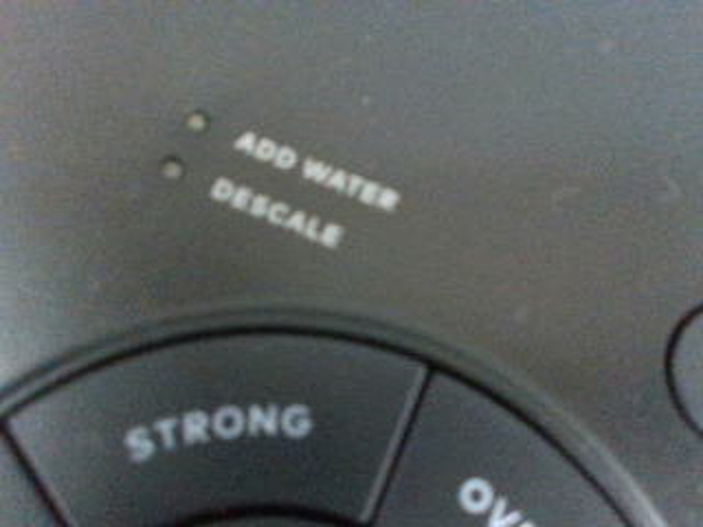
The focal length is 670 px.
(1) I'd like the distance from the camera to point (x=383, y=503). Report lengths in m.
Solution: 0.050 metres.
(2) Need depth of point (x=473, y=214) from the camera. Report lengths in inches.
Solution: 2.3 inches.
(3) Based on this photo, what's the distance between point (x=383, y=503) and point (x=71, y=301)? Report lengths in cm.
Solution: 2.9 centimetres.
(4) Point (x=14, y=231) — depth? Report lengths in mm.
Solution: 56 millimetres.
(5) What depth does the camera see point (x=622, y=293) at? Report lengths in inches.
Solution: 2.2 inches.
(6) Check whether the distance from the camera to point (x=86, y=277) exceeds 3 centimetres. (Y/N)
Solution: Y.
